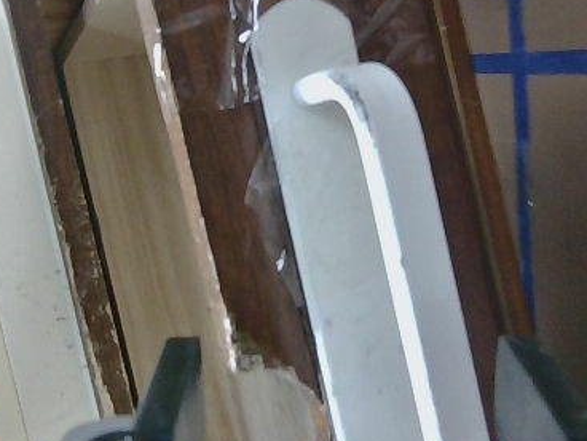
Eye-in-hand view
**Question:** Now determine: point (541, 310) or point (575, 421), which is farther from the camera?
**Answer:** point (541, 310)

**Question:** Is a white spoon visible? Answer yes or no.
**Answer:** no

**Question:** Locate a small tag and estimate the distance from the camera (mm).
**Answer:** I don't see any small tag in this image.

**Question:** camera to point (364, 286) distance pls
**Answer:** about 154mm

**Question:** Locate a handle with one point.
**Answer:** (388, 325)

